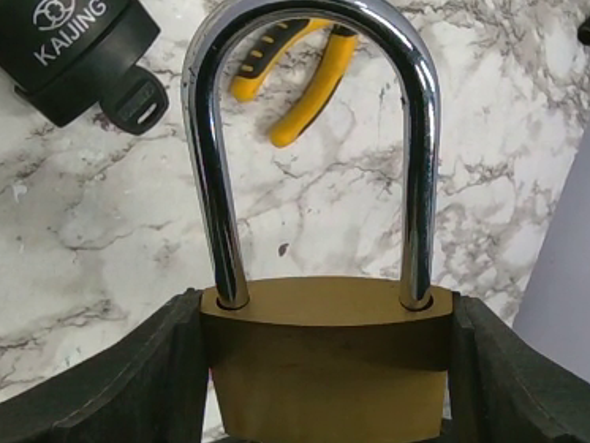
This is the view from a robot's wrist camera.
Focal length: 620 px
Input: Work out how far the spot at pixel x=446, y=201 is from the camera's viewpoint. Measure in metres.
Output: roughly 0.527 metres
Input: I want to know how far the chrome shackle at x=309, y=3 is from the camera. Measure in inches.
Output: roughly 4.0 inches
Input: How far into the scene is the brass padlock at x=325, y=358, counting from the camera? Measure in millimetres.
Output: roughly 128 millimetres
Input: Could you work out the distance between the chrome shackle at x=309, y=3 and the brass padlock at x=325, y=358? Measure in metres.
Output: roughly 0.069 metres
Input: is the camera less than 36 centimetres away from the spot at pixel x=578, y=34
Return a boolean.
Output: false
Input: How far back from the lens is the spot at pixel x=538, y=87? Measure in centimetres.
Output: roughly 57.2 centimetres
